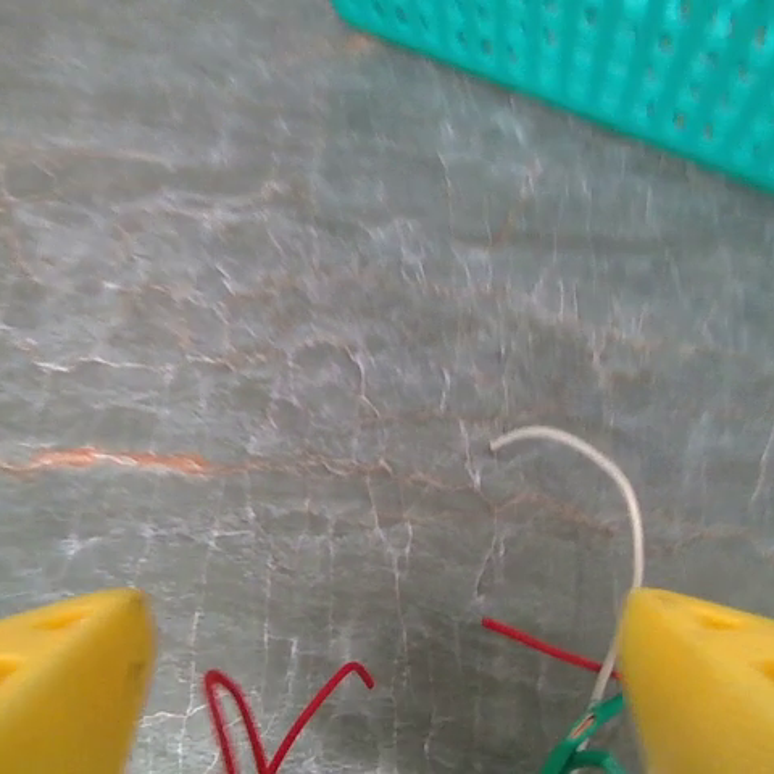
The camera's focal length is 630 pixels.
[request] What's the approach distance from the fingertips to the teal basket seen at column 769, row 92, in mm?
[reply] 101
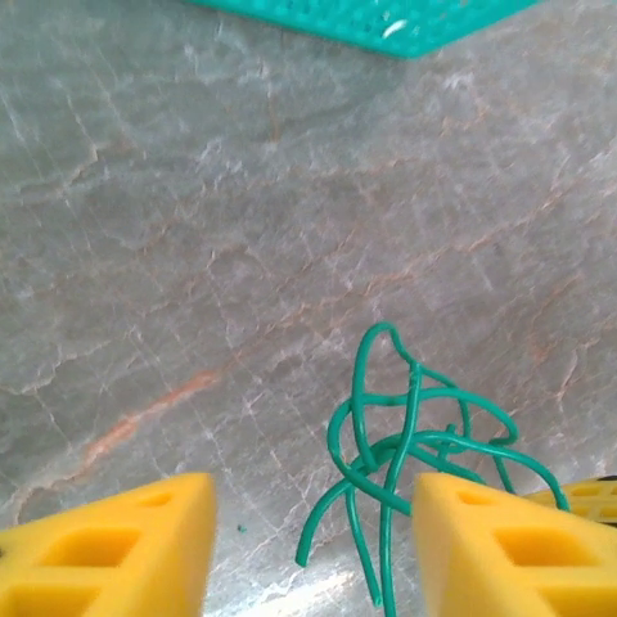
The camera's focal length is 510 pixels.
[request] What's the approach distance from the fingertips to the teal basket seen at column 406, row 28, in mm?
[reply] 198
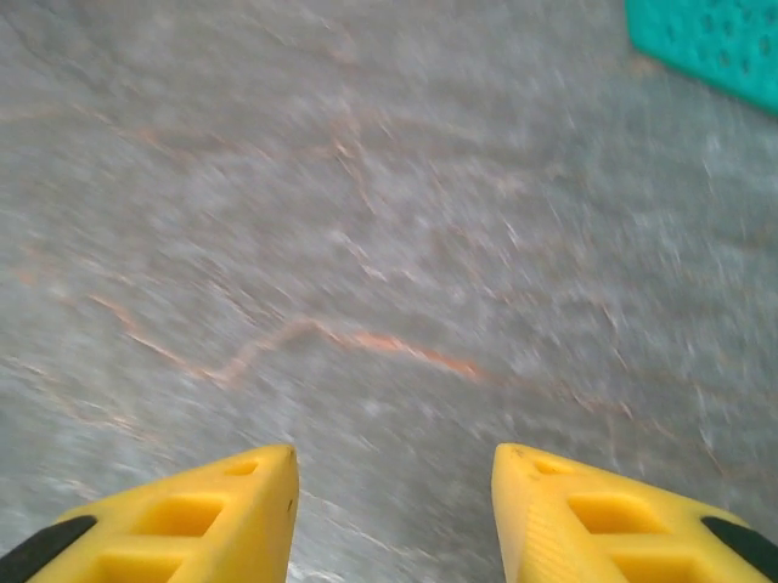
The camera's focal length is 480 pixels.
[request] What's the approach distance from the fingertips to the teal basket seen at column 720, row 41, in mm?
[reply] 134
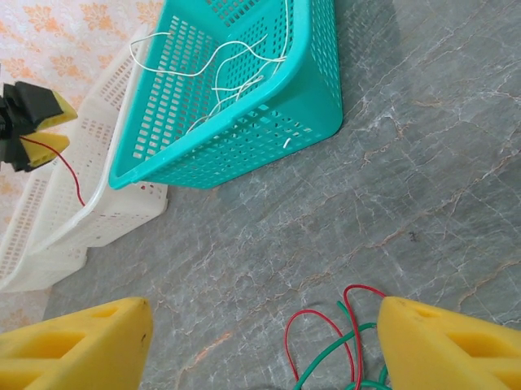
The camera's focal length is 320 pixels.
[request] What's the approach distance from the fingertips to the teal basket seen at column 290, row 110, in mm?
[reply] 163
